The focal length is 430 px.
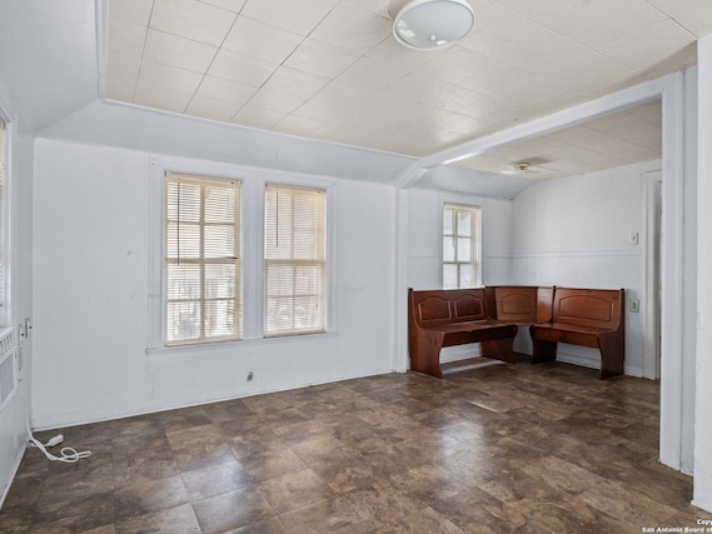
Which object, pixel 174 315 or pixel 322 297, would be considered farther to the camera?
pixel 322 297

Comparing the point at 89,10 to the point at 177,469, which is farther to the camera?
the point at 177,469

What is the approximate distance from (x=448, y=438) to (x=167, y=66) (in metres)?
3.42

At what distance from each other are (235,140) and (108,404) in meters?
2.71

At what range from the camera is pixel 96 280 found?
3831mm

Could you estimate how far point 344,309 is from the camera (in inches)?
209

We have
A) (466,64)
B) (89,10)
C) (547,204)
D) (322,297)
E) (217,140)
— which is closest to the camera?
(89,10)

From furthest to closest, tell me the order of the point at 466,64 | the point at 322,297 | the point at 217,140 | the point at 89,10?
1. the point at 322,297
2. the point at 217,140
3. the point at 466,64
4. the point at 89,10

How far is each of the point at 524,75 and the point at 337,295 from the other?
314 cm

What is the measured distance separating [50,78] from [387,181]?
12.0 ft

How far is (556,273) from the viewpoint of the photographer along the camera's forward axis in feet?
21.3

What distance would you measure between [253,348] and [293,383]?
2.13 feet

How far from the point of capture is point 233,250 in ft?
15.1

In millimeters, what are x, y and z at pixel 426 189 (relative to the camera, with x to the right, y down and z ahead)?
(971, -1079, 6025)

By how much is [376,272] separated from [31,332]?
360 centimetres

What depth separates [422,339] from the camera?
218 inches

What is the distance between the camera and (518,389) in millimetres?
4859

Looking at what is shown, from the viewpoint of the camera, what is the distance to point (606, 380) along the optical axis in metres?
5.24

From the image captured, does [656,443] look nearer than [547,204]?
Yes

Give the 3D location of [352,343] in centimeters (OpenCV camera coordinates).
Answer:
(-5, 95, 537)

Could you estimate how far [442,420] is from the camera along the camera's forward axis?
389 cm

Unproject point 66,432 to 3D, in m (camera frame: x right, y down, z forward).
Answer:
(-2.41, 1.38, 3.57)

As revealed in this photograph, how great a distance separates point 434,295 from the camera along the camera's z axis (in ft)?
19.3
